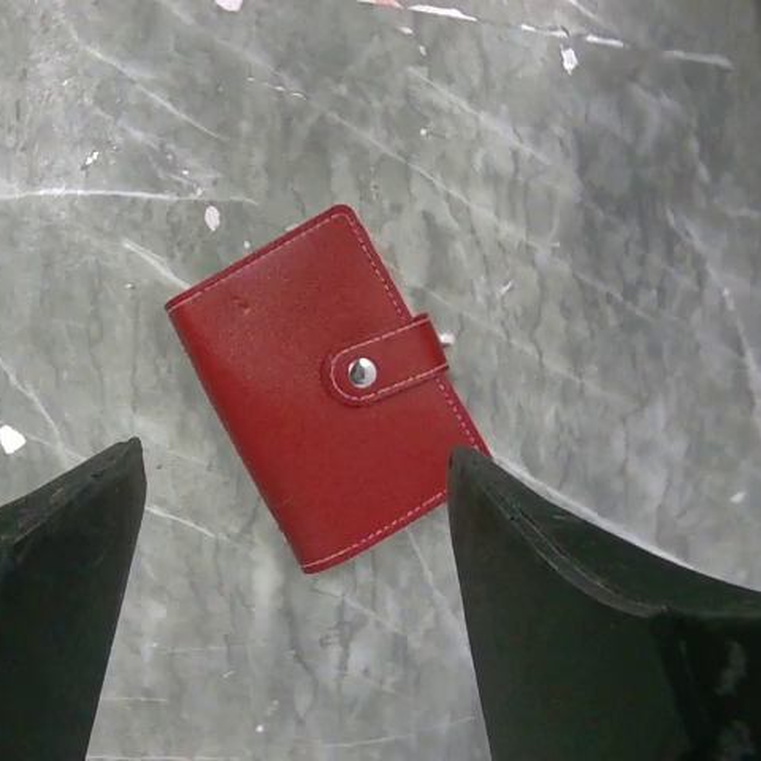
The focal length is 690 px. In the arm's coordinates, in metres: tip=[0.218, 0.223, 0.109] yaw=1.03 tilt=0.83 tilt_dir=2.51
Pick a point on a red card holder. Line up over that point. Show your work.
Red card holder: pixel (317, 357)
Where the gripper would land: (279, 422)
Gap right in the picture ≈ 0.013 m
Gap up in the picture ≈ 0.022 m
Picture right, in the arm's axes = (cos(yaw), sin(yaw)) = (cos(1.03), sin(1.03)) = (0.515, 0.857)
Picture up, in the arm's axes = (-sin(yaw), cos(yaw)) = (-0.857, 0.515)
Move = gap right · picture right + gap up · picture up = 0.013 · (0.515, 0.857) + 0.022 · (-0.857, 0.515) = (-0.012, 0.022) m
Goal = tip + move = (0.218, 0.223) + (-0.012, 0.022) = (0.206, 0.245) m
Distance to move = √((-0.012)² + 0.022²) = 0.025 m
Lined up to begin with (within 0.02 m)? 0.025 ≥ 0.02, so no
